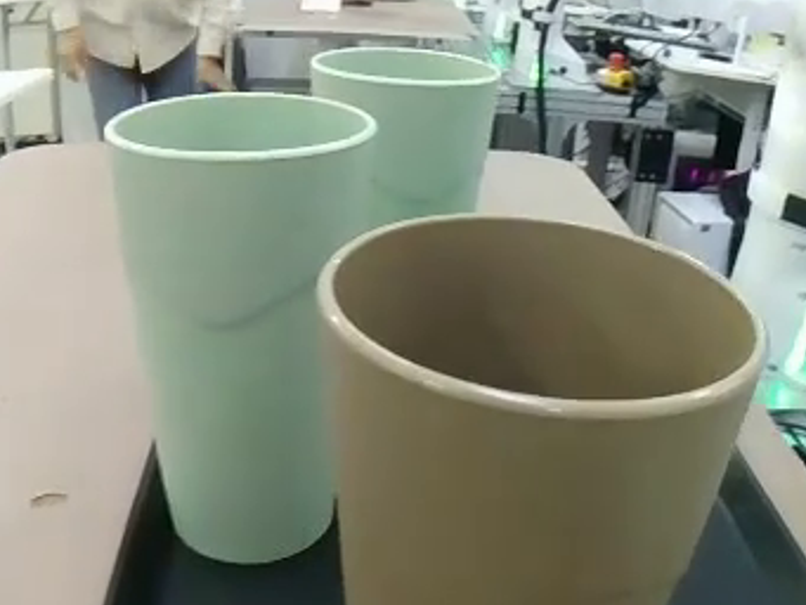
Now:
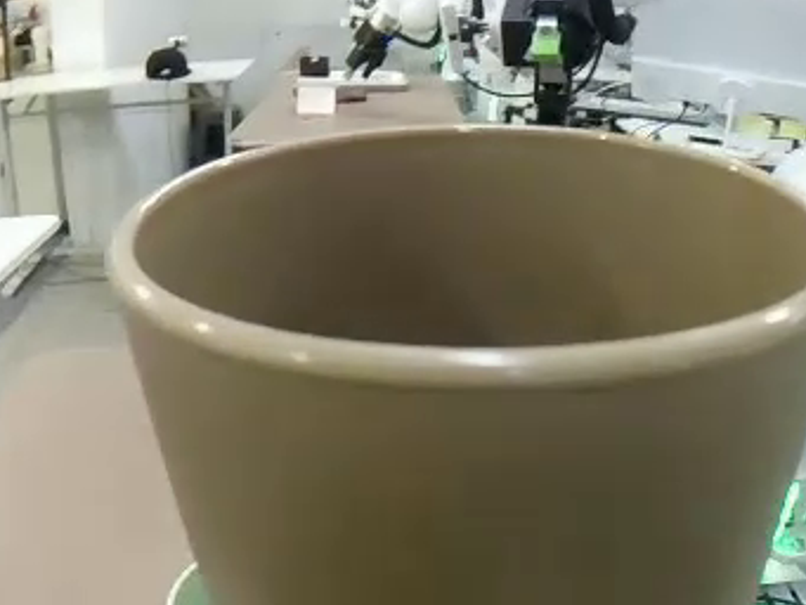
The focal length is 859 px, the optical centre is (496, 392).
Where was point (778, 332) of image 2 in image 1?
moved
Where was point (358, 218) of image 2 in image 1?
moved
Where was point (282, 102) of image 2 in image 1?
[286, 0]
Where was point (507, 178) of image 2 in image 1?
moved
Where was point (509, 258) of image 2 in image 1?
moved
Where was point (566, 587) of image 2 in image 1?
on the gripper
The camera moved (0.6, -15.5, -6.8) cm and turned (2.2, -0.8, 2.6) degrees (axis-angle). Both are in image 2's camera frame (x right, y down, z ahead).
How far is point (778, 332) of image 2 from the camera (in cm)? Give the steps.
Match in image 1: it moved, so can't triangulate
Estimated depth ~ 6.3 cm
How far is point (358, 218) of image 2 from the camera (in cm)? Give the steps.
Match in image 1: it moved, so can't triangulate
Estimated depth ~ 11.4 cm
